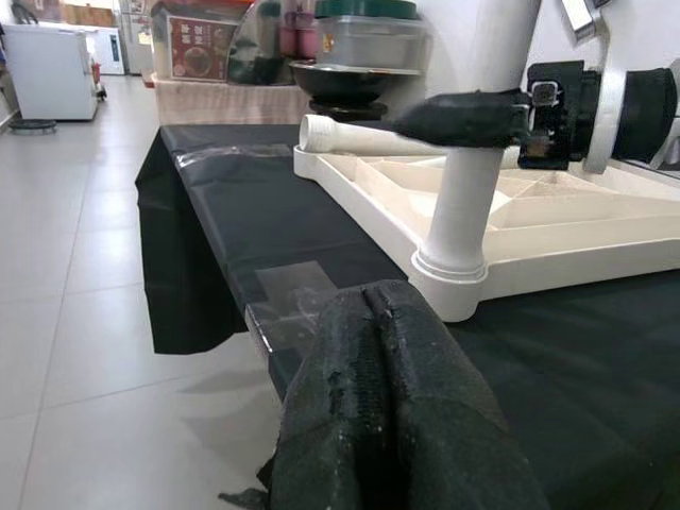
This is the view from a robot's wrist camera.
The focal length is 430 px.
Depth-wise, of the spot at (455, 219) and the spot at (171, 203), the nearer is the spot at (455, 219).
The distance between the lens and the spot at (591, 327) is 322 millimeters.
Measured from the camera, the spot at (337, 150) is 560 millimeters away.
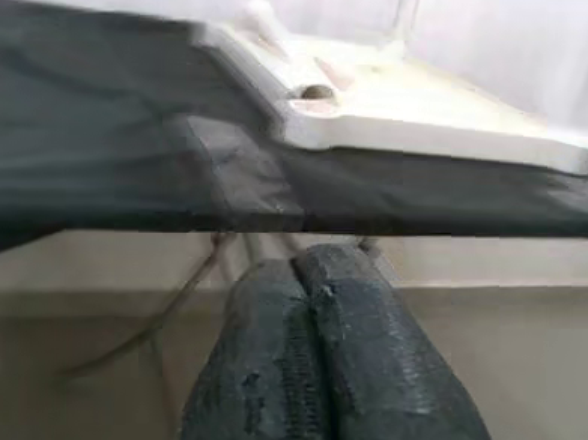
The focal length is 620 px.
Depth-wise, of the spot at (170, 152) and the spot at (69, 182), the nearer is the spot at (69, 182).
The distance between the lens and the spot at (491, 203) is 558 millimeters.
Measured from the camera, the spot at (176, 216) is 439 millimeters away.
